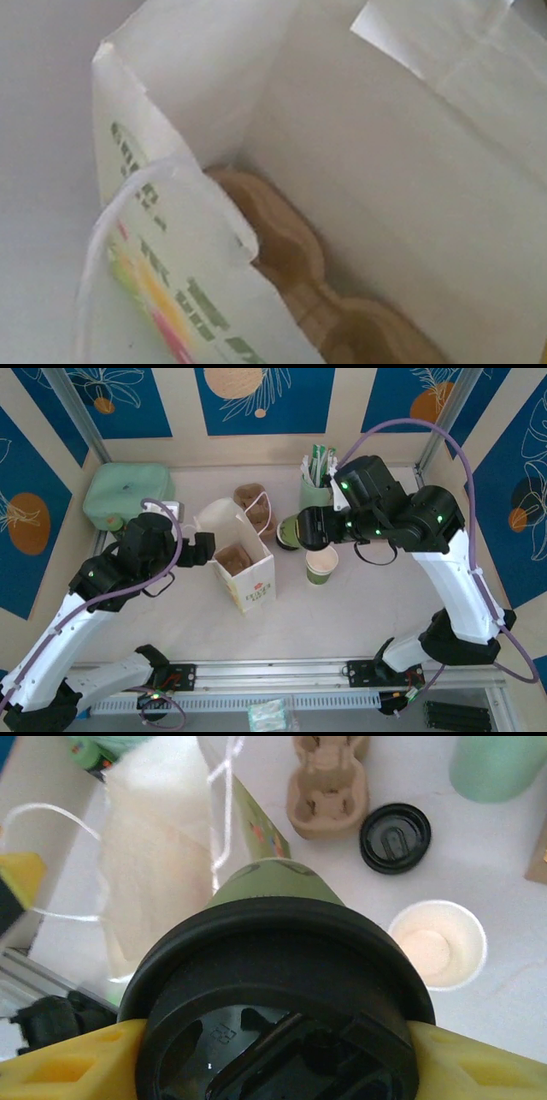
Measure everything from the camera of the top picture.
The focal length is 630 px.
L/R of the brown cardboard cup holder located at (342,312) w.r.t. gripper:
right
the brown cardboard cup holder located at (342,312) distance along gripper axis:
8.4 inches
